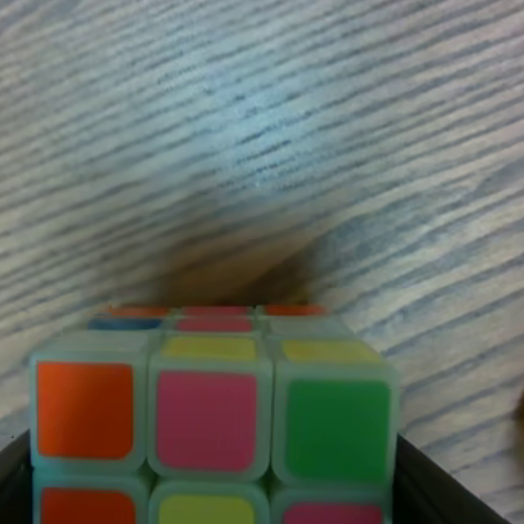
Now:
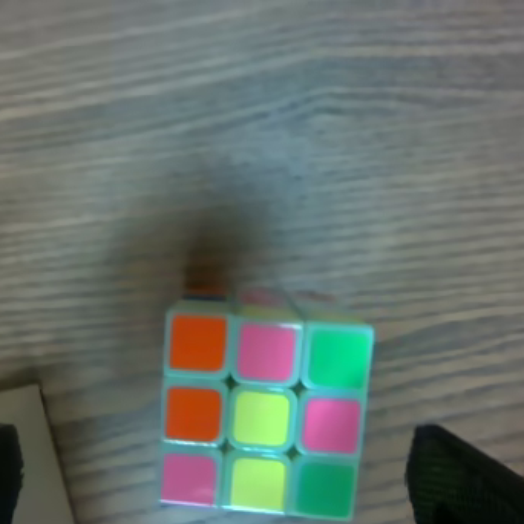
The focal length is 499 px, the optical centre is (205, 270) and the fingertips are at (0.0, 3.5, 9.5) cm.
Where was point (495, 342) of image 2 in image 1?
[421, 232]
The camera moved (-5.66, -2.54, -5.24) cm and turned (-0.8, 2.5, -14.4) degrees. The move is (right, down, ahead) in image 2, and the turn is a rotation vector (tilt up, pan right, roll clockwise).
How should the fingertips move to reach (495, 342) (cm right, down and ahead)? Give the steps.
Same point in image 1: (421, 232)
Lens distortion: small
Without the rotation = (421, 232) rotated by (0.8, -2.5, 14.4) degrees = (399, 277)
Shift in x = 399 - 495 = -96 px
Pixels from centre = 399 - 205 = 194 px
Depth = (focal length * move right - pixels from centre * move ahead) / shift = (499 * (-5.66) - 194 * (-5.24)) / (-96) = (-2824.34 - (-1016.56)) / (-96) = -1807.78 / (-96) = 18.8 cm
Right of the camera = (x - centre x) * depth / focal length = (495 - 205) * 18.8 / 499 = 10.9 cm
Down from the camera = (y - centre y) * depth / focal length = (342 - 270) * 18.8 / 499 = 2.7 cm
From the fingertips = (right, down, depth) - fingertips = (10.9, 2.7, 18.8) - (0.0, 3.5, 9.5) = (10.9, -0.8, 9.3) cm
Between the fingers? no
